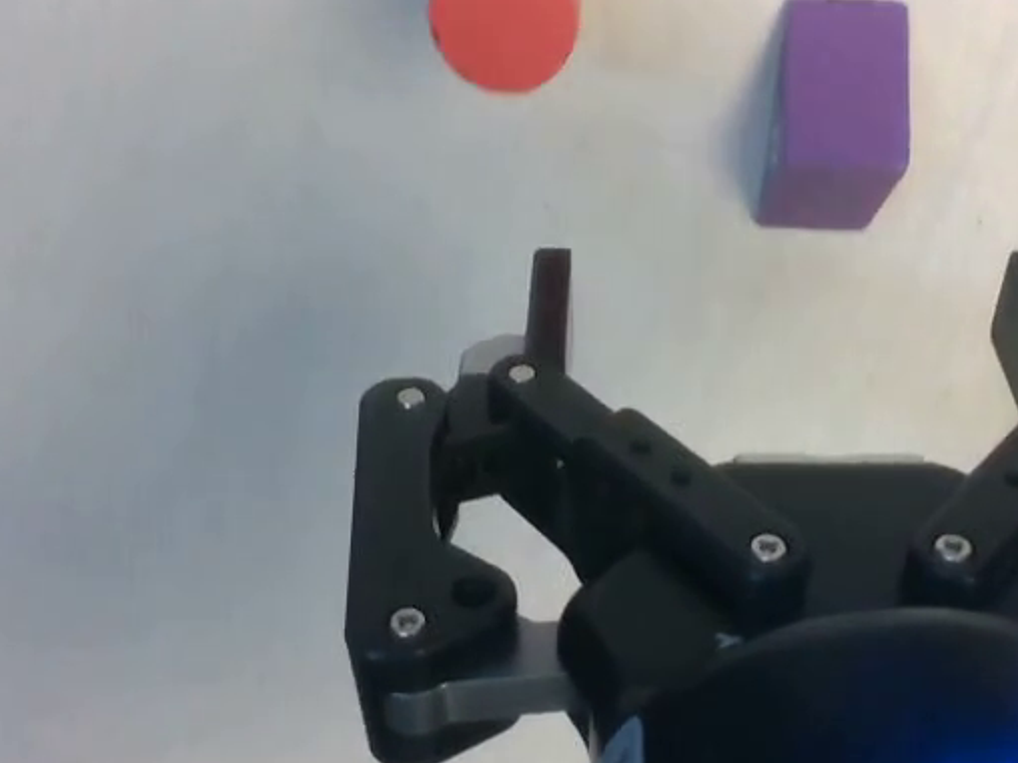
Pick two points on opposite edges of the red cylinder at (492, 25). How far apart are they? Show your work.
Physical size ≈ 2.8 cm
Opposite edges: (429, 25), (580, 25)
Apparent size = 580 - 429 = 151 px
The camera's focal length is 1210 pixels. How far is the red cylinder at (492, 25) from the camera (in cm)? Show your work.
Distance from the camera = focal length * physical size / apparent size = 1210 * 2.8 / 151 = 22.4 cm
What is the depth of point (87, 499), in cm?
37.6
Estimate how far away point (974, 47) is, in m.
0.295
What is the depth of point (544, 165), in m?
0.312
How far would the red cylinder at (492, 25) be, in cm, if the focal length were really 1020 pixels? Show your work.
Distance from the camera = focal length * physical size / apparent size = 1020 * 2.8 / 151 = 18.9 cm
